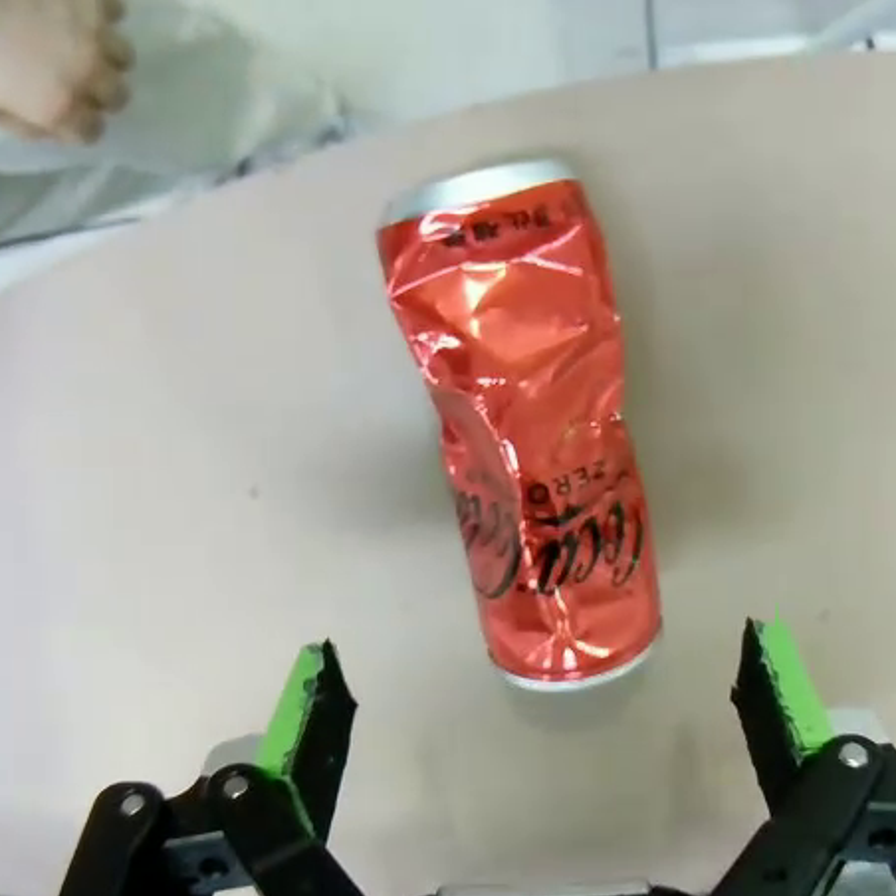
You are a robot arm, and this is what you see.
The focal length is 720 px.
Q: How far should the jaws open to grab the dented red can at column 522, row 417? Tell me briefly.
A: To grasp the dented red can at column 522, row 417, the gripper must open about 4.5cm.
